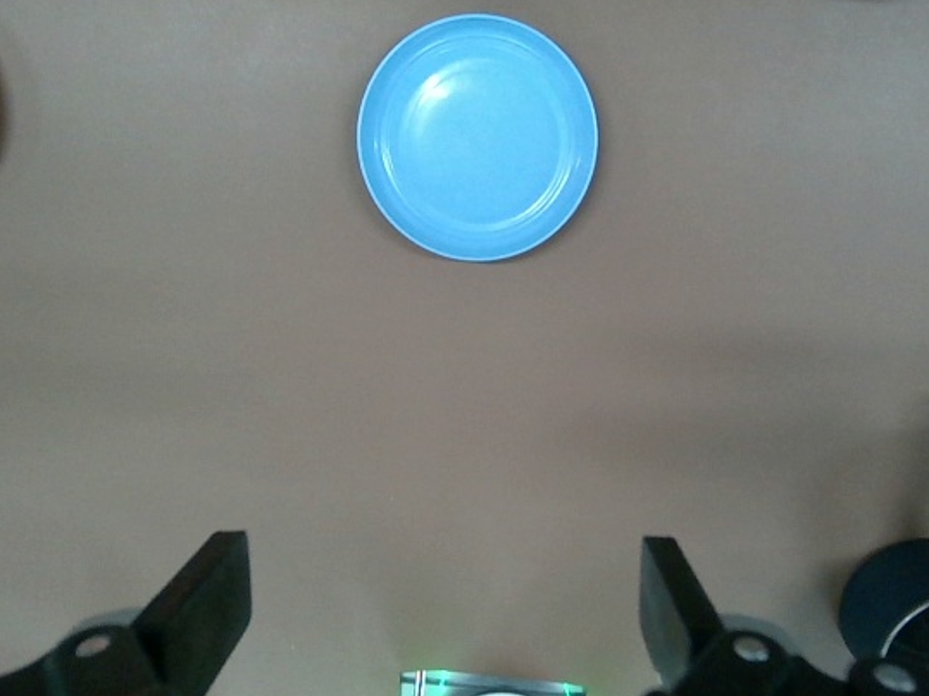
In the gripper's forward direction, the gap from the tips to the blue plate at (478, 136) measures 42.0 cm.
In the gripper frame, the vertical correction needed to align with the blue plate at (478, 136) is 15.8 cm up.
